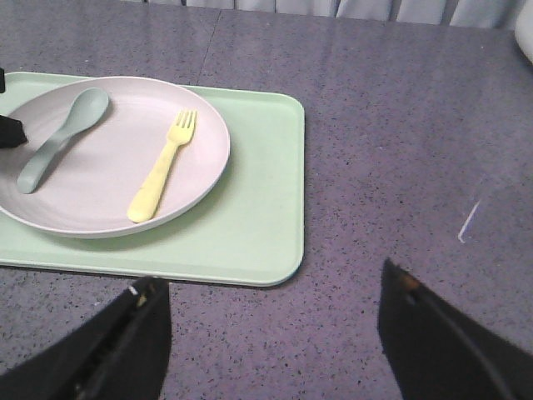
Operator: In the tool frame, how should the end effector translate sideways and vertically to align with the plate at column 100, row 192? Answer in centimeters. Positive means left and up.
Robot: (15.9, -6.8)
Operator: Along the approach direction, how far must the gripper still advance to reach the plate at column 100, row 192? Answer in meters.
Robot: 0.264
